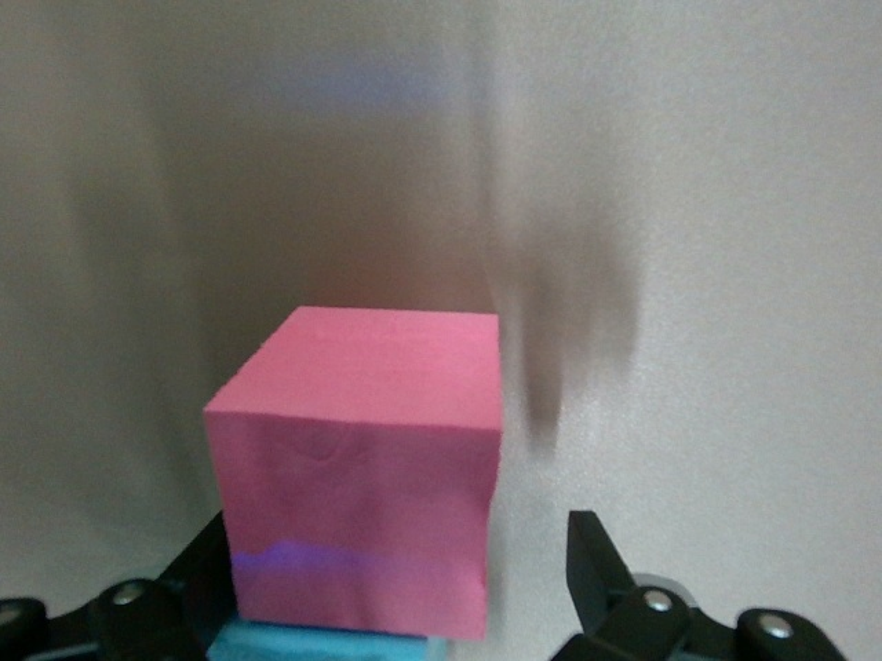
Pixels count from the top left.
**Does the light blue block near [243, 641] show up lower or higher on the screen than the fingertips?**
lower

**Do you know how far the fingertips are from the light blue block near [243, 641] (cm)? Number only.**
5.5

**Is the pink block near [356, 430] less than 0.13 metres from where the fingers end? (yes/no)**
yes

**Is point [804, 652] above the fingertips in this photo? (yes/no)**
no

